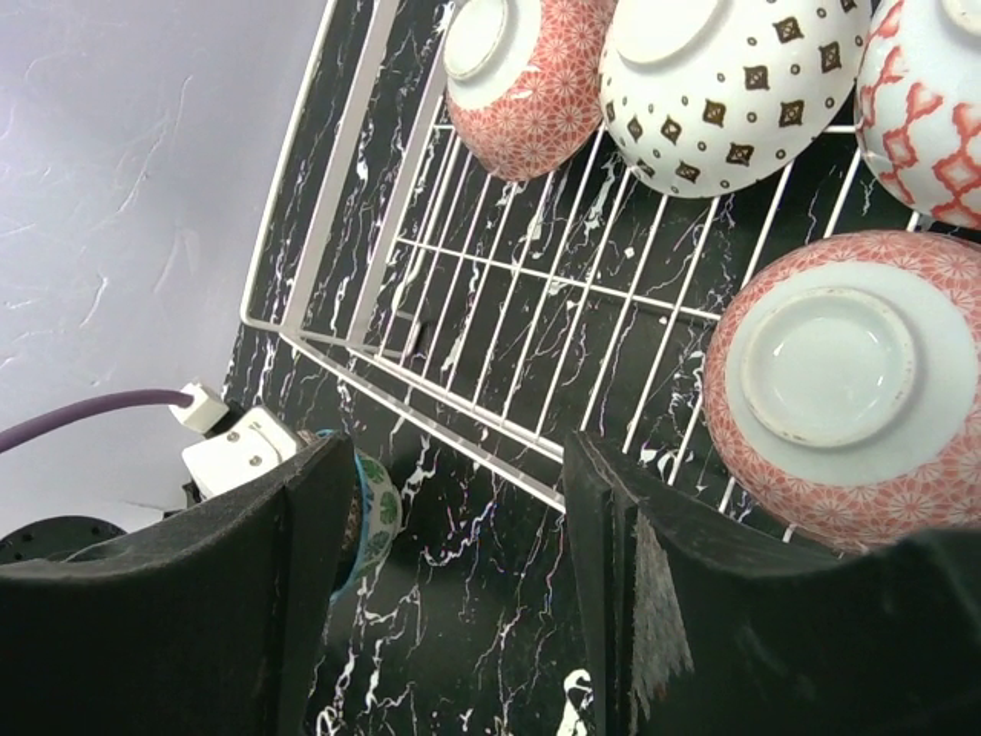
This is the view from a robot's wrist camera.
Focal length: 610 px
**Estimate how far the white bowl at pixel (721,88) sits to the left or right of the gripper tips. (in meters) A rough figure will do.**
For the white bowl at pixel (721,88): 0.10 metres to the right.

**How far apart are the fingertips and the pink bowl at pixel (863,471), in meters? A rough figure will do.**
Roughly 0.12 metres.

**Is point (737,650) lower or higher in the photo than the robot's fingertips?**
Point (737,650) is lower in the photo.

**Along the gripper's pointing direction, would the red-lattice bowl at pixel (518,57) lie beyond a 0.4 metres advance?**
no

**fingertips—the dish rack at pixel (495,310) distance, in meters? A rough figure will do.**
0.28 metres away.

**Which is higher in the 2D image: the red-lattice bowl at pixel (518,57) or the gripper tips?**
The red-lattice bowl at pixel (518,57) is higher in the 2D image.

